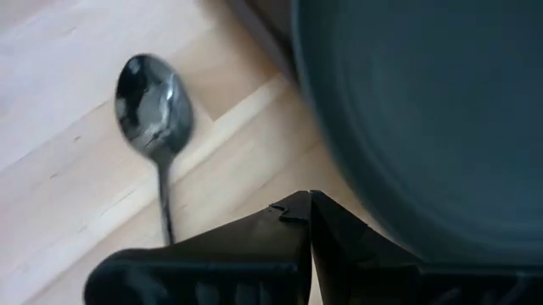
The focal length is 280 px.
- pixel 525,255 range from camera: 15.8 cm.
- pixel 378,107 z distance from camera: 16.2 cm.
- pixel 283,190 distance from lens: 15.4 cm.
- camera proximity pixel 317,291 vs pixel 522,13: Pixel 317,291.
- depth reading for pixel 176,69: 15.6 cm.
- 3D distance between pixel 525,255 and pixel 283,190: 14.6 cm.
